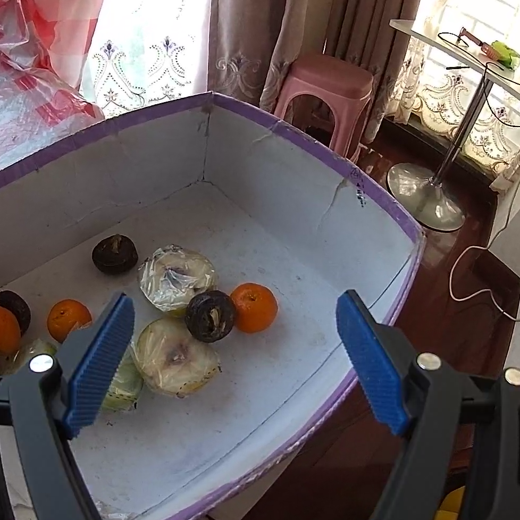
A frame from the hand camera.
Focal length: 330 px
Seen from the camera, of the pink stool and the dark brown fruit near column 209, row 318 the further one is the pink stool.
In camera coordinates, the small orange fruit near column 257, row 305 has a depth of 24.8 cm.
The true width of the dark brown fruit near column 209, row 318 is 3.8 cm.
